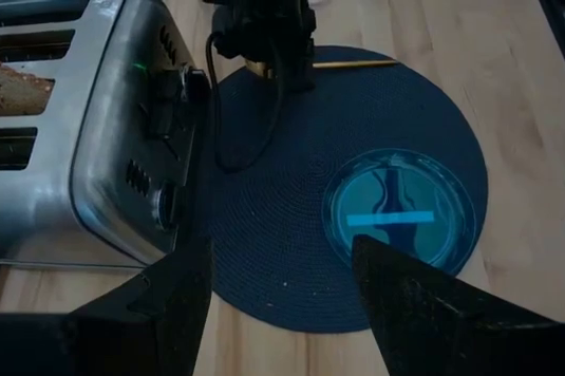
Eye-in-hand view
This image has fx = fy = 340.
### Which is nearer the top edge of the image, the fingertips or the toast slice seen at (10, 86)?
The toast slice seen at (10, 86) is nearer the top of the image than the fingertips.

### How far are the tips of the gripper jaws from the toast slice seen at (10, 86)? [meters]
My estimate: 0.304 m.

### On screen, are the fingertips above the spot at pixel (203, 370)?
Yes.

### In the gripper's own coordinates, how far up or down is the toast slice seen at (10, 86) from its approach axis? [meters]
Move 0.043 m up.

